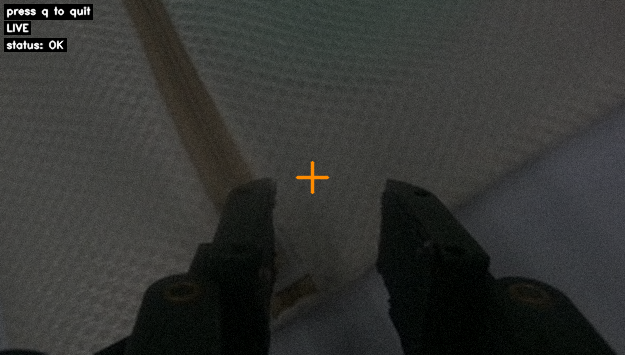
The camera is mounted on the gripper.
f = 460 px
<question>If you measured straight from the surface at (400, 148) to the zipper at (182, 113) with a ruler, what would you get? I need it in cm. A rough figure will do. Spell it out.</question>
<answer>Seven centimetres</answer>
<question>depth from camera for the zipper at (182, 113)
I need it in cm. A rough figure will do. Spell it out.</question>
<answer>Sixteen centimetres</answer>
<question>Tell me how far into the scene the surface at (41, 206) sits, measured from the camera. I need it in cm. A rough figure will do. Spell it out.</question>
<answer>Fifteen centimetres</answer>
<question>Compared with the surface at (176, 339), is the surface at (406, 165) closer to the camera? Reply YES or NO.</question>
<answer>NO</answer>
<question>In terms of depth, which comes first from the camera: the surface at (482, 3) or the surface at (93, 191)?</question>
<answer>The surface at (93, 191)</answer>
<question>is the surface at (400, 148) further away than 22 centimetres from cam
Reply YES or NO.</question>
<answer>NO</answer>
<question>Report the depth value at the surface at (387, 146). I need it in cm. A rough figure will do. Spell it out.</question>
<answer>Fifteen centimetres</answer>
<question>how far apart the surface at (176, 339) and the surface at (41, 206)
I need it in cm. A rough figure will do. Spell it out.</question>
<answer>Twelve centimetres</answer>
